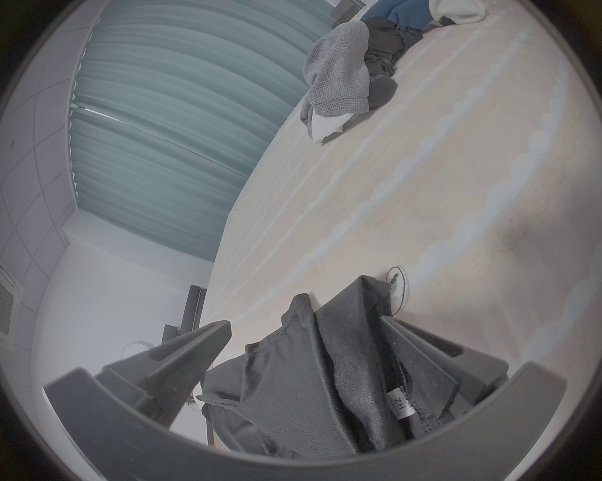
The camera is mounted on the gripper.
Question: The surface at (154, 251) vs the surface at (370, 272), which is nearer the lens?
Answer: surface at (370, 272)

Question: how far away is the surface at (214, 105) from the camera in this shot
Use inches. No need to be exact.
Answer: 40

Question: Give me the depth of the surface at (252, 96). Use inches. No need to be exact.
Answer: 40

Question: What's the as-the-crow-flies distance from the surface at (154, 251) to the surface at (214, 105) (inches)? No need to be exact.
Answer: 78

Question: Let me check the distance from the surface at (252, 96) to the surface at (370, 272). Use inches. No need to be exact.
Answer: 61

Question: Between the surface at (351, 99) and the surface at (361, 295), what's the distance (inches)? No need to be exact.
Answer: 9

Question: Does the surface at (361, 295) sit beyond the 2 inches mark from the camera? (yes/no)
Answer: Yes

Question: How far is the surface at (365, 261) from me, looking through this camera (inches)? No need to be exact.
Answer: 5

